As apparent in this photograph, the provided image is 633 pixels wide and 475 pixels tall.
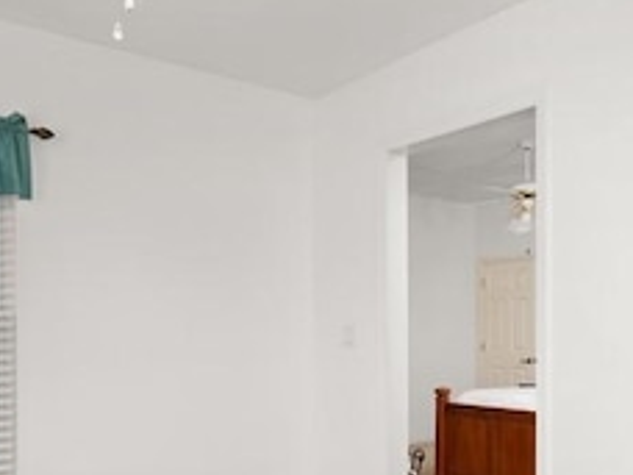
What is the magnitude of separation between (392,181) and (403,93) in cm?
43

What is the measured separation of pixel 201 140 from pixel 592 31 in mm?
2094

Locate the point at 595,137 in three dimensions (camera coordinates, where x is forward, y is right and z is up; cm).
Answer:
(274, 104, 37)

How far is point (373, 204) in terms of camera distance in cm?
397

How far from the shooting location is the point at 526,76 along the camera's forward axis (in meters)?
3.08

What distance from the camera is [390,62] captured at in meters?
3.91

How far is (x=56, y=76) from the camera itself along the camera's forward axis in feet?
12.6

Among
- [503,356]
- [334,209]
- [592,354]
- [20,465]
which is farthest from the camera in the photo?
[503,356]

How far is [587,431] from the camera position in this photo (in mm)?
2638

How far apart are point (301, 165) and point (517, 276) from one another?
3.95 m

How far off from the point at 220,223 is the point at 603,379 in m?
2.23

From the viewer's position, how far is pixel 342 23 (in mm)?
3492

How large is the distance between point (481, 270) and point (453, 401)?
2.30 m

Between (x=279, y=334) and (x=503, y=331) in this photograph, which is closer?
(x=279, y=334)

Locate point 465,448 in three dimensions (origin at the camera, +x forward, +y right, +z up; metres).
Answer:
(5.87, 1.21, -1.70)

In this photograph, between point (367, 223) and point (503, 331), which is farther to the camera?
point (503, 331)

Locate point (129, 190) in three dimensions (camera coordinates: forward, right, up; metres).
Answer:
(3.92, -0.84, 0.20)

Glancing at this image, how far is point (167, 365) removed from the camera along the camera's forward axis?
3.91 metres

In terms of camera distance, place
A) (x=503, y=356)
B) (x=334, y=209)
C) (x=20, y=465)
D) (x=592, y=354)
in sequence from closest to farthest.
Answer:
(x=592, y=354) < (x=20, y=465) < (x=334, y=209) < (x=503, y=356)

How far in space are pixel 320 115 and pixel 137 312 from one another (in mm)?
1501

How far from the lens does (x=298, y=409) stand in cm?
428

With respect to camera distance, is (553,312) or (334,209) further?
(334,209)

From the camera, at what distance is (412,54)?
3.77 m
